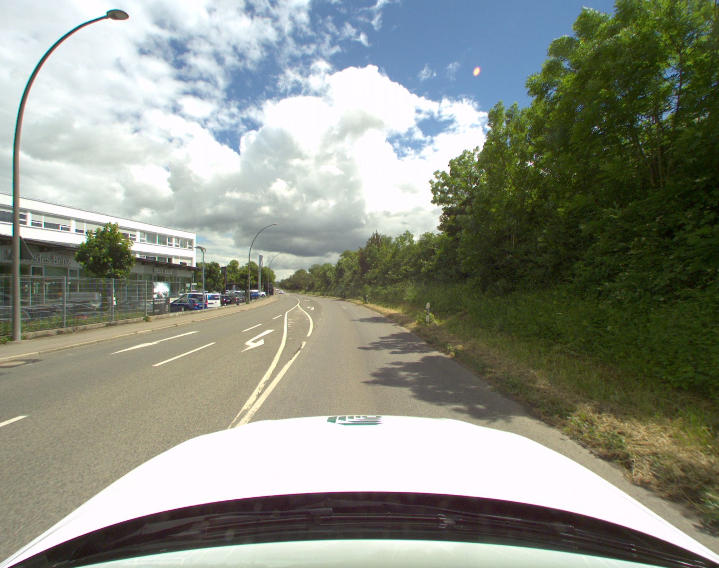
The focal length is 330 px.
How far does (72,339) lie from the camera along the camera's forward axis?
1090 cm

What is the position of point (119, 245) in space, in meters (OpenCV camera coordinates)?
(-12.67, -1.99, 17.27)

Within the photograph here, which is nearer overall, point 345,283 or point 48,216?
point 48,216

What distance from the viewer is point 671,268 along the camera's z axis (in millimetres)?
5529

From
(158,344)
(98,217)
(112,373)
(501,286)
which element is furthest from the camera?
(98,217)

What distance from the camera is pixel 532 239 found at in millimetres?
9553

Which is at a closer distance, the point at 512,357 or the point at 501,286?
the point at 512,357

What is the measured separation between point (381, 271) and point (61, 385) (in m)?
37.6

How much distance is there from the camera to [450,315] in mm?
14311

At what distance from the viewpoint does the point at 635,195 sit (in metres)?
6.35

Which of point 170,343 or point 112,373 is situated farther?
point 170,343

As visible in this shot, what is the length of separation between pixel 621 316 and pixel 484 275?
559 cm

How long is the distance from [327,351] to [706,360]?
21.8ft

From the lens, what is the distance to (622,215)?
21.6 ft

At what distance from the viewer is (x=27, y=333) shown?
419 inches

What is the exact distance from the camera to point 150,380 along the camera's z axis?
5618mm

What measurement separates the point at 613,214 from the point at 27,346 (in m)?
15.0

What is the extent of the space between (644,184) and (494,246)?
5.02m

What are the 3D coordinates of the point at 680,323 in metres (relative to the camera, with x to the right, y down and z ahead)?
(4.53, 0.55, 4.85)

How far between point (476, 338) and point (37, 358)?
11.2m

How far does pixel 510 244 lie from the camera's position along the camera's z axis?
10382 mm

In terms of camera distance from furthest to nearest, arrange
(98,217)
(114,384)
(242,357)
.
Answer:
(98,217) → (242,357) → (114,384)

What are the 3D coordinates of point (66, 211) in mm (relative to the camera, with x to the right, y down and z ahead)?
(-32739, -7942, 36487)
